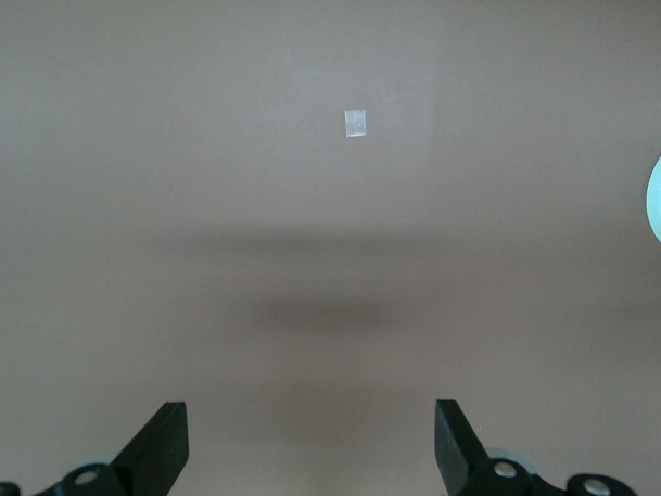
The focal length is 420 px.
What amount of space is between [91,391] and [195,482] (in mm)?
197

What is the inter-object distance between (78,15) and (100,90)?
3.14 inches

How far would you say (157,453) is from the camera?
0.127 meters

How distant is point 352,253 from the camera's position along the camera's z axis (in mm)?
532

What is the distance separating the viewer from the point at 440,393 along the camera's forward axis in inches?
22.43

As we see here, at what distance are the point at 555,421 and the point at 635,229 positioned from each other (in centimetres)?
28.2

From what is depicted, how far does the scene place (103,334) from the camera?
1.836 ft

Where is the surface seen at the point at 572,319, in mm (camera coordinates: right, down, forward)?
(321, 95, 547)

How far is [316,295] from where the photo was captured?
0.545m

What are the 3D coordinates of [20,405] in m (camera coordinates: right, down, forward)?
(-0.429, 0.218, 0.583)

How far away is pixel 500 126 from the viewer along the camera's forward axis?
49.5 cm

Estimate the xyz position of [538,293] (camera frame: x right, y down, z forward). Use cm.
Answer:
(27.2, 5.9, 54.1)

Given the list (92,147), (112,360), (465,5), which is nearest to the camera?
(465,5)

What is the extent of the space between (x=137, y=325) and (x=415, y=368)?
37.4 cm

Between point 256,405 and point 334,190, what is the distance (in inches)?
12.29

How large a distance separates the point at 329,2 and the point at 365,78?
3.51 inches

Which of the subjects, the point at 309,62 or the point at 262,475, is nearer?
the point at 309,62

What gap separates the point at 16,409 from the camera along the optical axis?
0.584 metres

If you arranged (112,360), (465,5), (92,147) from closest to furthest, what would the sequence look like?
(465,5) < (92,147) < (112,360)

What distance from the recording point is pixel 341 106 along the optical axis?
0.492 m

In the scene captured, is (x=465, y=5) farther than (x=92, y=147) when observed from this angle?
No

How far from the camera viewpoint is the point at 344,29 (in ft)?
1.549

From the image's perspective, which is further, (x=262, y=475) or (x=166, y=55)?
(x=262, y=475)
